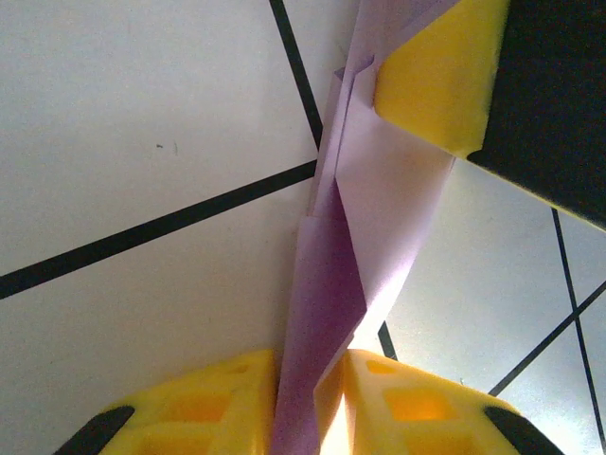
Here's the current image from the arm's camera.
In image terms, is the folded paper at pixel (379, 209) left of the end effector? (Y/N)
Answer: N
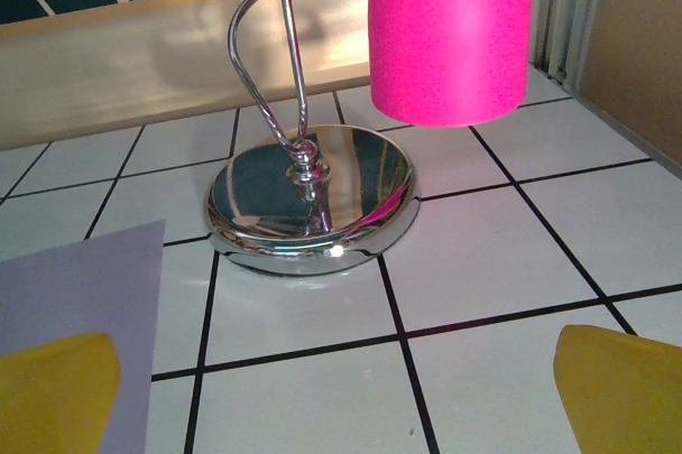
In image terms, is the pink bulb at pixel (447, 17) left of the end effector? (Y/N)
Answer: N
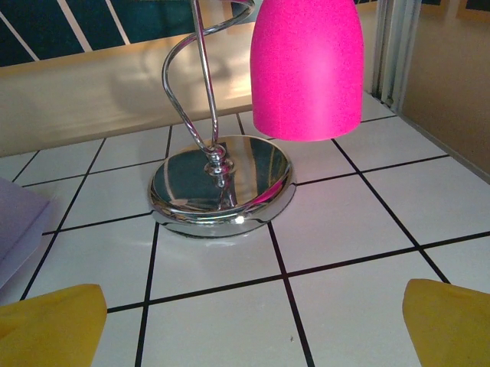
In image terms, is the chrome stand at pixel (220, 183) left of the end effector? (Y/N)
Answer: Y
